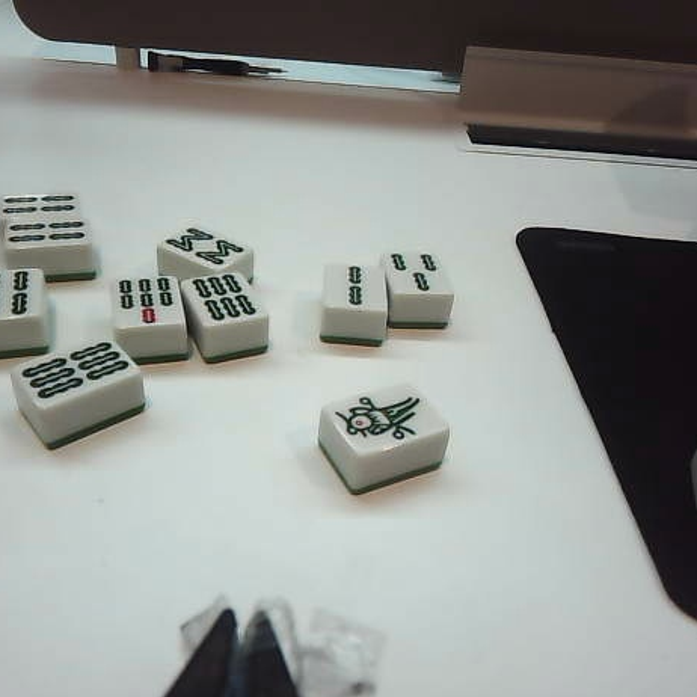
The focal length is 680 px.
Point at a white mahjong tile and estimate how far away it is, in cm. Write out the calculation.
Location: (74, 393)
Opposite edges: (21, 412), (139, 368)
Size in the image = sqrt((139 - 21)^2 + (412 - 368)^2) = 126 px
Physical size ≈ 4.9 cm
Distance = focal length * physical size / size in the image = 680 * 4.9 / 126 = 26.4 cm
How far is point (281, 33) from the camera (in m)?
0.653
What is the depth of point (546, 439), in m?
0.301
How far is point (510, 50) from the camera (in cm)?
62.6
